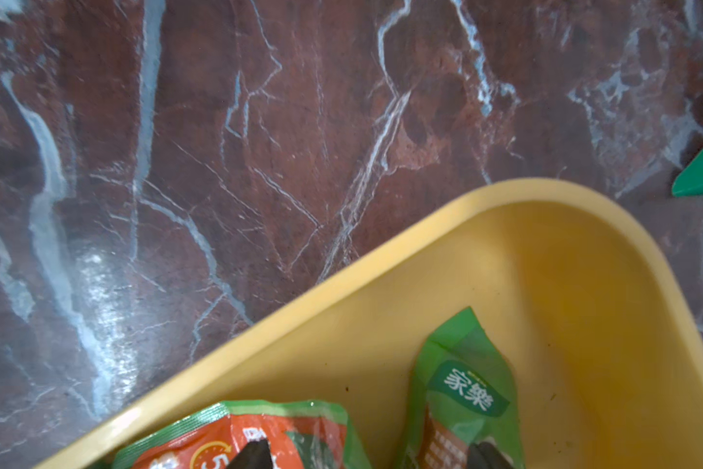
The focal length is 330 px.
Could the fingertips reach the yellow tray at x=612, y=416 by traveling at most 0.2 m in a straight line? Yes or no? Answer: yes
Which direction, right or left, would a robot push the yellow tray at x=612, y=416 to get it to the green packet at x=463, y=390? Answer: left
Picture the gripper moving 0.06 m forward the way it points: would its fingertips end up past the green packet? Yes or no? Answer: yes
